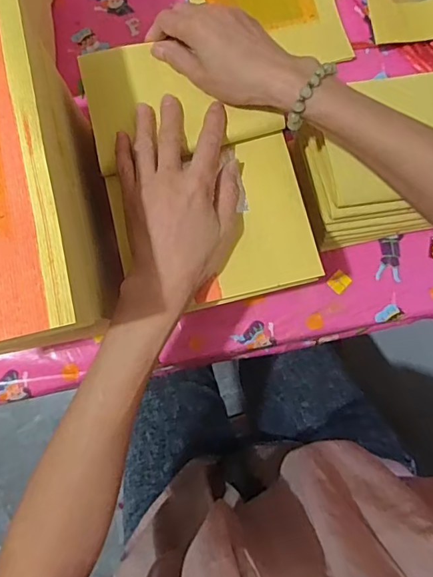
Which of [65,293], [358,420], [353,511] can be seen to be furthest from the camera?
[358,420]

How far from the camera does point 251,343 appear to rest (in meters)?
0.497

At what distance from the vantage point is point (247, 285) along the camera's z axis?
391 mm

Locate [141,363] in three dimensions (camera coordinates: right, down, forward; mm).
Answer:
(-55, 51, 351)

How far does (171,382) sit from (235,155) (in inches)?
15.74

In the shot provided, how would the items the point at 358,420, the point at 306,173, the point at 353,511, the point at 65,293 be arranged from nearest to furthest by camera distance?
the point at 65,293, the point at 353,511, the point at 306,173, the point at 358,420

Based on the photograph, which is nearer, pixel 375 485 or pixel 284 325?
pixel 375 485

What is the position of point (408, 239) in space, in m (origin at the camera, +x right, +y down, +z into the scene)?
(0.197, -0.055, 0.511)

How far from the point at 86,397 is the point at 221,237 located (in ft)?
0.499

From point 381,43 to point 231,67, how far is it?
0.257 meters

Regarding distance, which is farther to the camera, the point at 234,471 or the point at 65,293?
the point at 234,471

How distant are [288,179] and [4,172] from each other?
0.758 feet

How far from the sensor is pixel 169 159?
36.4cm

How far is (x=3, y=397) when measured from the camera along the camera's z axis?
474 mm

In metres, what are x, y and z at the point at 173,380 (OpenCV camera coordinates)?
(-0.064, 0.125, 0.703)

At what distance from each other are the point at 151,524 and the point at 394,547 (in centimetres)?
33.2

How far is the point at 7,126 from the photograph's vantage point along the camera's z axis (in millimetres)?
259

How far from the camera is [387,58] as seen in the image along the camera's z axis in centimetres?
52.6

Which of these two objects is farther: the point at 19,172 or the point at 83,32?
the point at 83,32

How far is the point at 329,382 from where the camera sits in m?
0.675

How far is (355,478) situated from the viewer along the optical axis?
0.371 m

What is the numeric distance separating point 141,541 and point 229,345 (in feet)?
0.784

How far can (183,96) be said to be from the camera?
38.8 centimetres
